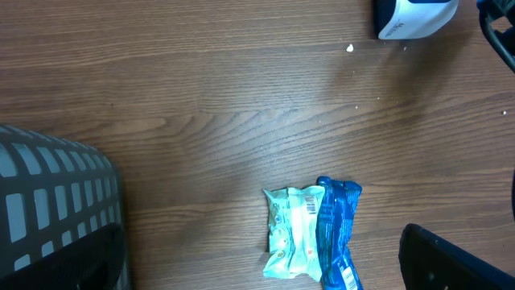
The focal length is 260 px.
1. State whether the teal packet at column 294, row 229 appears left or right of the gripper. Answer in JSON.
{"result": "right"}
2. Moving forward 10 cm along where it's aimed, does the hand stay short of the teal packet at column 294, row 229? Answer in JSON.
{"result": true}
